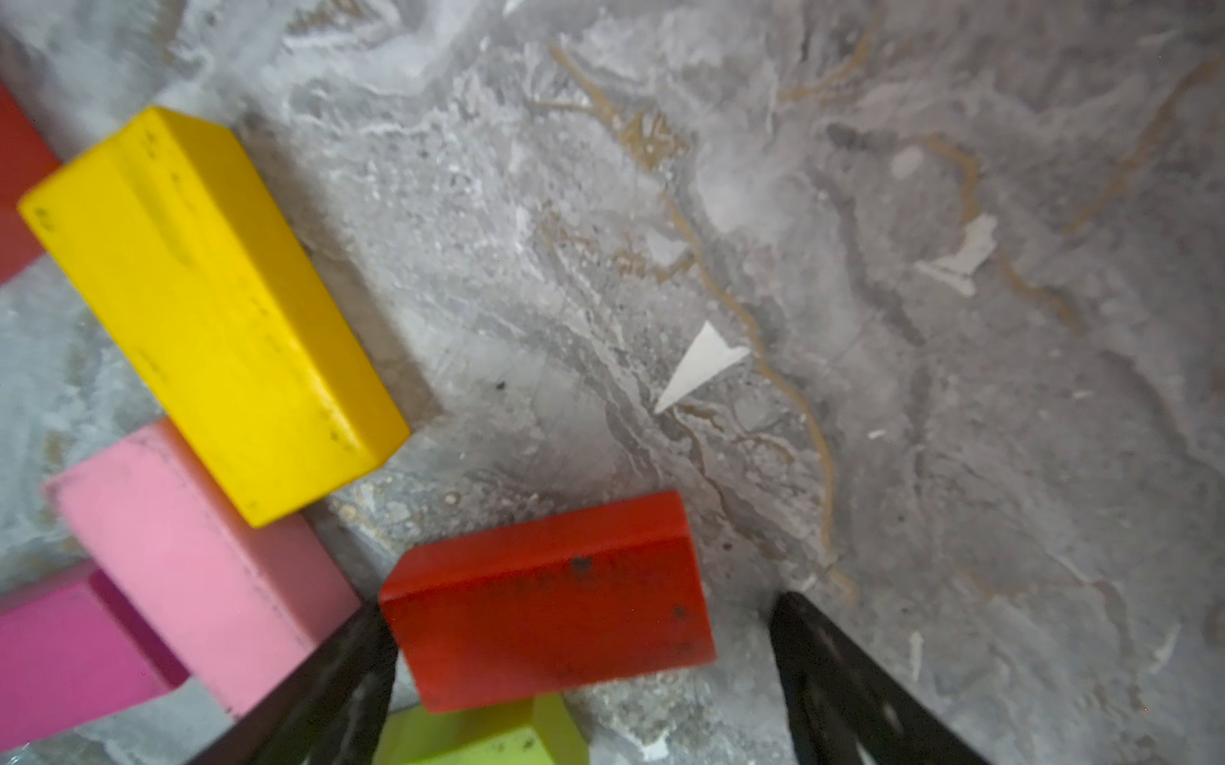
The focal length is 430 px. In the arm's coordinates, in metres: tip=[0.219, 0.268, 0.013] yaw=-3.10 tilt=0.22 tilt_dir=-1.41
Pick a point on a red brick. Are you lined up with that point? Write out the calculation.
Red brick: pixel (549, 597)
Going straight down, the gripper lands at: (590, 621)
Offset right in the image ~ -0.007 m
Offset up in the image ~ 0.016 m
Image right, in the arm's axes = (cos(yaw), sin(yaw)) = (cos(-3.10), sin(-3.10)) = (-0.999, -0.042)
Image up, in the arm's axes = (-sin(yaw), cos(yaw)) = (0.042, -0.999)
Move = offset right * image right + offset up * image up = -0.007 * (-0.999, -0.042) + 0.016 * (0.042, -0.999) = (0.008, -0.016) m
Target = tip + move = (0.219, 0.268) + (0.008, -0.016) = (0.227, 0.252) m
Distance to move = sqrt(0.008**2 + (-0.016)**2) = 0.018 m
Lined up (within 0.02 m)? 0.018 < 0.02, so yes
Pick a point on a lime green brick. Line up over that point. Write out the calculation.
Lime green brick: pixel (478, 735)
Going straight down, the gripper lands at: (590, 621)
Offset right in the image ~ -0.024 m
Offset up in the image ~ -0.018 m
Image right, in the arm's axes = (cos(yaw), sin(yaw)) = (cos(-3.10), sin(-3.10)) = (-0.999, -0.042)
Image up, in the arm's axes = (-sin(yaw), cos(yaw)) = (0.042, -0.999)
Move = offset right * image right + offset up * image up = -0.024 * (-0.999, -0.042) + (-0.018) * (0.042, -0.999) = (0.023, 0.019) m
Target = tip + move = (0.219, 0.268) + (0.023, 0.019) = (0.242, 0.287) m
Distance to move = sqrt(0.023**2 + 0.019**2) = 0.030 m
Lined up already (within 0.02 m)? 0.030 >= 0.02, so no
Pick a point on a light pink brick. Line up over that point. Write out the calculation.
Light pink brick: pixel (191, 570)
Going straight down, the gripper lands at: (590, 621)
Offset right in the image ~ -0.075 m
Offset up in the image ~ 0.020 m
Image right, in the arm's axes = (cos(yaw), sin(yaw)) = (cos(-3.10), sin(-3.10)) = (-0.999, -0.042)
Image up, in the arm's axes = (-sin(yaw), cos(yaw)) = (0.042, -0.999)
Move = offset right * image right + offset up * image up = -0.075 * (-0.999, -0.042) + 0.020 * (0.042, -0.999) = (0.076, -0.017) m
Target = tip + move = (0.219, 0.268) + (0.076, -0.017) = (0.295, 0.251) m
Distance to move = sqrt(0.076**2 + (-0.017)**2) = 0.078 m
Lined up already (within 0.02 m)? 0.078 >= 0.02, so no
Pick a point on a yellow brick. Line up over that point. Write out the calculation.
Yellow brick: pixel (206, 310)
Going straight down, the gripper lands at: (590, 621)
Offset right in the image ~ -0.061 m
Offset up in the image ~ 0.066 m
Image right, in the arm's axes = (cos(yaw), sin(yaw)) = (cos(-3.10), sin(-3.10)) = (-0.999, -0.042)
Image up, in the arm's axes = (-sin(yaw), cos(yaw)) = (0.042, -0.999)
Move = offset right * image right + offset up * image up = -0.061 * (-0.999, -0.042) + 0.066 * (0.042, -0.999) = (0.064, -0.063) m
Target = tip + move = (0.219, 0.268) + (0.064, -0.063) = (0.283, 0.205) m
Distance to move = sqrt(0.064**2 + (-0.063)**2) = 0.090 m
Lined up already (within 0.02 m)? 0.090 >= 0.02, so no
